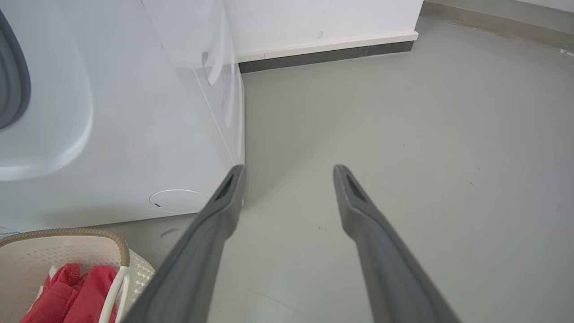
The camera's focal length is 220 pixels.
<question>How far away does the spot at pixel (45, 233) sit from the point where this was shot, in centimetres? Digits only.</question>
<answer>35.6</answer>
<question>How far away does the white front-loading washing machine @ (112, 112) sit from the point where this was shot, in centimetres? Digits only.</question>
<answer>25.6</answer>
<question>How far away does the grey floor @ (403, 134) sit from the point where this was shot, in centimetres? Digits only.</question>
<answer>62.5</answer>
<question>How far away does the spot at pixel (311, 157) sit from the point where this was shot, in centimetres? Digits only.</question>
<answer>60.4</answer>
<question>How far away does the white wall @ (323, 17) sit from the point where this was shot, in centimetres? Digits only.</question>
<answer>75.7</answer>
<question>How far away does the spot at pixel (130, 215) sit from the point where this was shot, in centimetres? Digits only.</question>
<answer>46.5</answer>
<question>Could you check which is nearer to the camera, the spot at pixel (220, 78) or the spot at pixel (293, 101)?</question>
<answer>spot at pixel (220, 78)</answer>
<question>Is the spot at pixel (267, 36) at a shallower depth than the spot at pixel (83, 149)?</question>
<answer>No.</answer>
